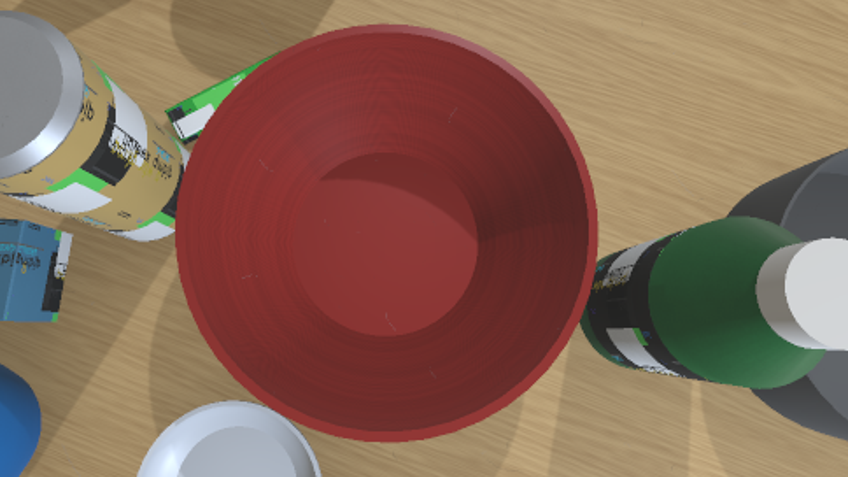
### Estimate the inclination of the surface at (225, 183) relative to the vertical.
about 24 deg

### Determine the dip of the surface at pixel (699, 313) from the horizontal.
about 60 deg

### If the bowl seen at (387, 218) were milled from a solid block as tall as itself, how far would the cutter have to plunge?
about 64 millimetres

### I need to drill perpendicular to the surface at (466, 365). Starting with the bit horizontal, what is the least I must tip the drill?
about 28 deg

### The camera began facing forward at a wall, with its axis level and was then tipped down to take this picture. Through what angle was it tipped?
about 81 deg

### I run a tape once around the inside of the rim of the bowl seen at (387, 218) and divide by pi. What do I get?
about 156 millimetres

